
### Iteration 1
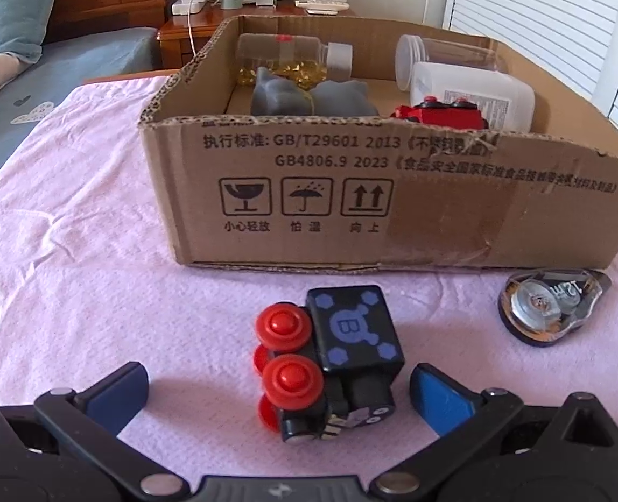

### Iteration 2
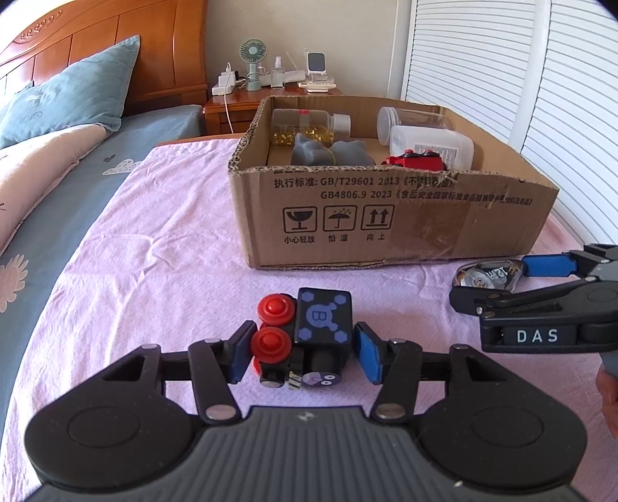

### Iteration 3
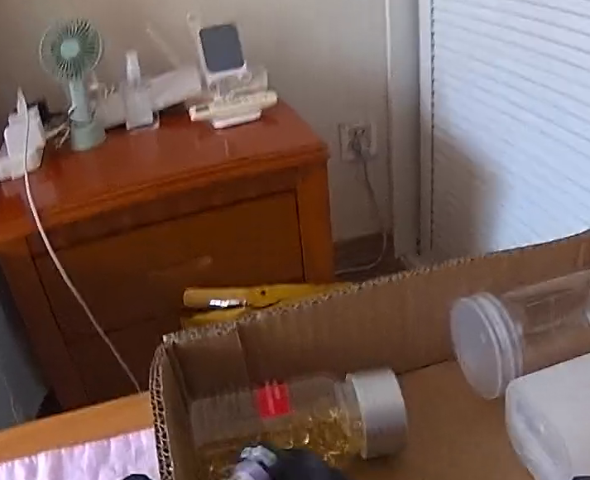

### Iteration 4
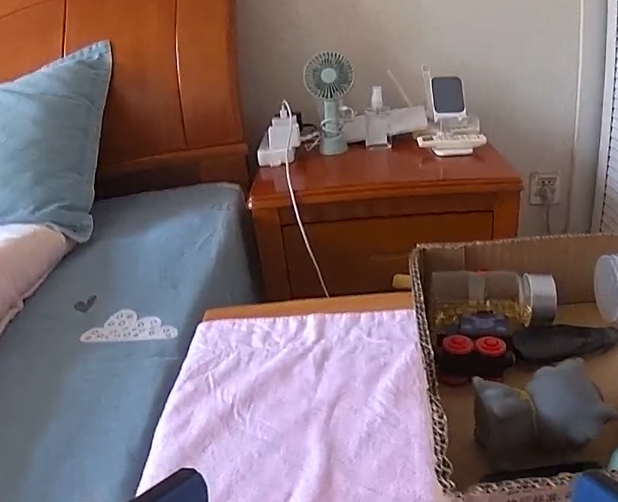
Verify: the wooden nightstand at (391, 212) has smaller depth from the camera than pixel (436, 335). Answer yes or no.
No.
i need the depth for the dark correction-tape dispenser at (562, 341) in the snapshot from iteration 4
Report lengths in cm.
Looks like 36.0 cm.
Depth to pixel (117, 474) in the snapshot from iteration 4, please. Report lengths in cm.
Estimated at 45.0 cm.
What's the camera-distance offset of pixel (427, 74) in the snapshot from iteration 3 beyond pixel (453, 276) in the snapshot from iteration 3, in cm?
Estimated 91.8 cm.
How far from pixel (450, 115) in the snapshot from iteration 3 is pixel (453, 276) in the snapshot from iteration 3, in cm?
93.7 cm or so.
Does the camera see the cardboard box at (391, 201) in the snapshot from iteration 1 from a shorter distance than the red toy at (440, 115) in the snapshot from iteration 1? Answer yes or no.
Yes.
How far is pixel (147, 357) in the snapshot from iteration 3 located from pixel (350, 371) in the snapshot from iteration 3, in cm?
Roughly 65.8 cm in a straight line.
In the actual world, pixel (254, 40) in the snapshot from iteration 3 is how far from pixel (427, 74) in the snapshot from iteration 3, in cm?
Close to 35.8 cm.
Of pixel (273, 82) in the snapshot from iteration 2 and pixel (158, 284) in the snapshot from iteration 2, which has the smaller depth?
Pixel (158, 284) in the snapshot from iteration 2, I think.
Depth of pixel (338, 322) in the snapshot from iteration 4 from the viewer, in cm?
I'd say 46.3 cm.
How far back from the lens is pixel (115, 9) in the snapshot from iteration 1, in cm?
82.7 cm, roughly.
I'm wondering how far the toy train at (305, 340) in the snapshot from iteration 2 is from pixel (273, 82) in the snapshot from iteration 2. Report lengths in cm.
Approximately 108.9 cm.
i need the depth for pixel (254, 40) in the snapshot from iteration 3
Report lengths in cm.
That's 114.6 cm.
